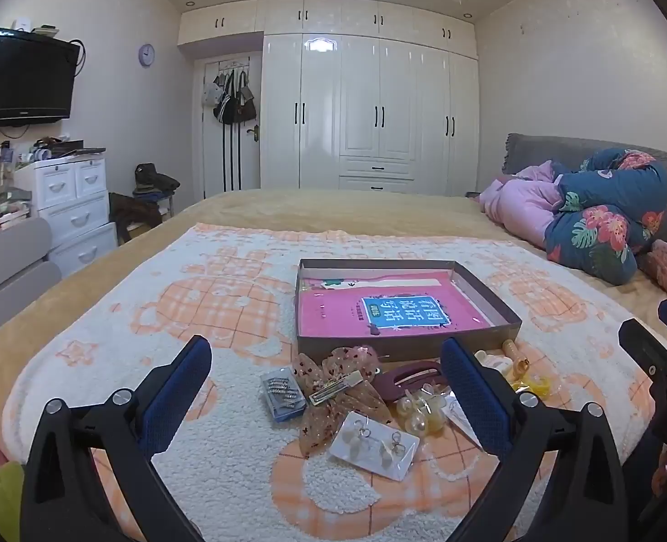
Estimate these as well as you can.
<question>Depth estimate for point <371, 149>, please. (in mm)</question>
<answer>2633 millimeters</answer>
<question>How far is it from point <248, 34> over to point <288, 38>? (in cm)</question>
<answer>45.6 centimeters</answer>
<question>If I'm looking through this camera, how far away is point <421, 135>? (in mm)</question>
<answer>2585 millimeters</answer>
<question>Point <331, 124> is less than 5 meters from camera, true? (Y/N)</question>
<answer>Y</answer>
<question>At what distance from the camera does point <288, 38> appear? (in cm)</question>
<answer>208.8 centimeters</answer>
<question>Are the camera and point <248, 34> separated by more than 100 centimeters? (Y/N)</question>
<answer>Y</answer>
